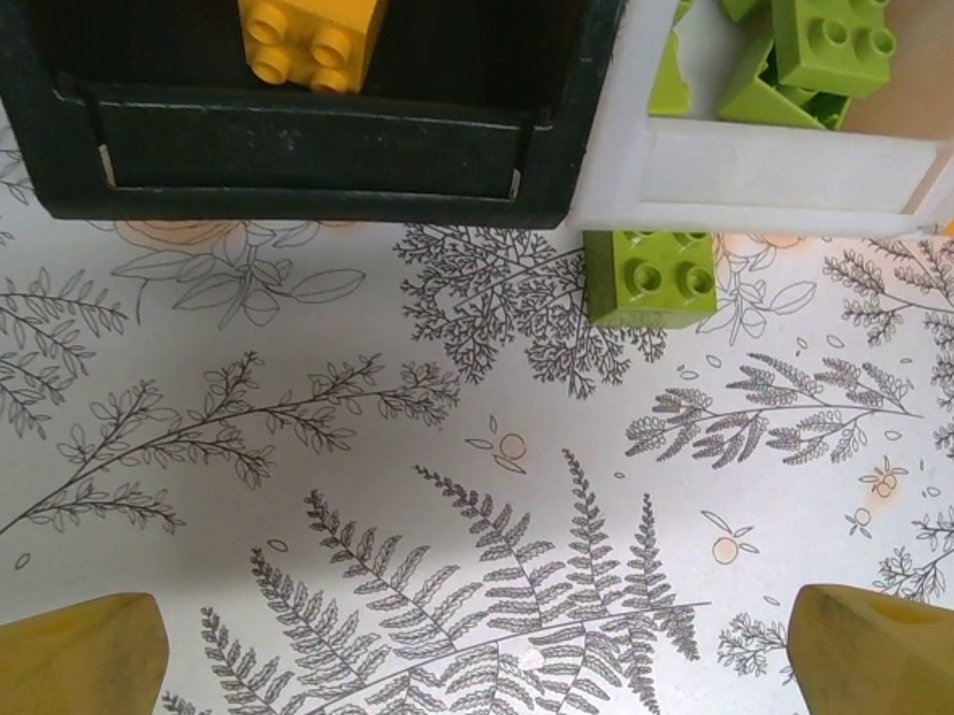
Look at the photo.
Query: In a left-right mirrored copy of the photo, which side of the green brick at (649, 278) is the orange-yellow brick at (317, 44) on, right or left?
Result: right
Query: If the photo is cropped starting at the lower edge, would the orange-yellow brick at (317, 44) be removed before the green brick at (649, 278)?
Result: no
Query: To move the view from the orange-yellow brick at (317, 44) over to the green brick at (649, 278), should the camera pan left or right?
Result: right
